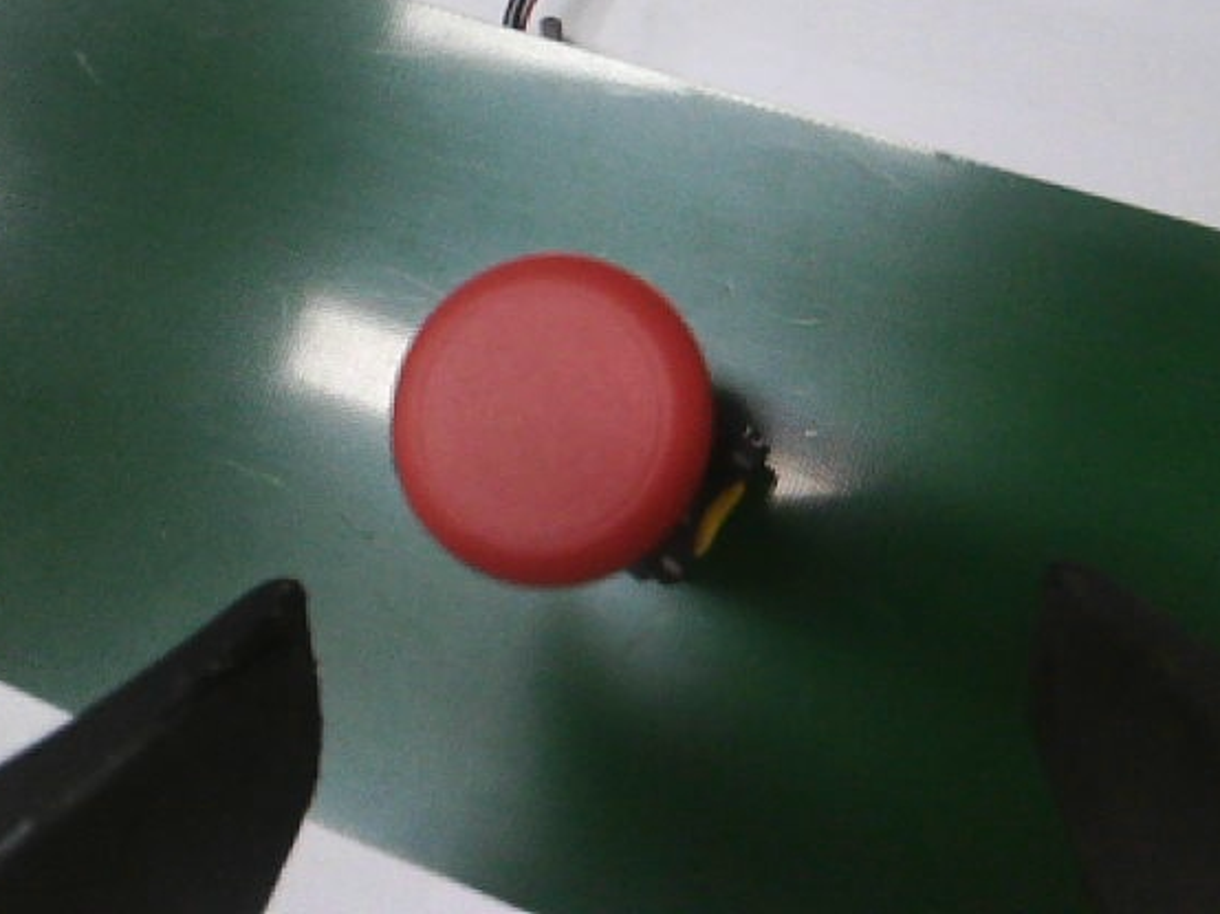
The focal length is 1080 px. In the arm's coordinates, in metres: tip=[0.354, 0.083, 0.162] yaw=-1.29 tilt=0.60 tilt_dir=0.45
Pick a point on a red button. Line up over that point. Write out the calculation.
Red button: at (551, 406)
Going straight down, the gripper lands at: (744, 639)
Offset right in the image: about -0.011 m
Offset up in the image: about 0.025 m
Image right, in the arm's axes = (cos(yaw), sin(yaw)) = (cos(-1.29), sin(-1.29)) = (0.277, -0.961)
Image up, in the arm's axes = (-sin(yaw), cos(yaw)) = (0.961, 0.277)
Move = offset right * image right + offset up * image up = -0.011 * (0.277, -0.961) + 0.025 * (0.961, 0.277) = (0.021, 0.017) m
New position = tip + move = (0.354, 0.083) + (0.021, 0.017) = (0.375, 0.100) m
Distance to move = sqrt(0.021^2 + 0.017^2) = 0.027 m
Lined up before the move (within 0.02 m)? 0.027 >= 0.02, so no
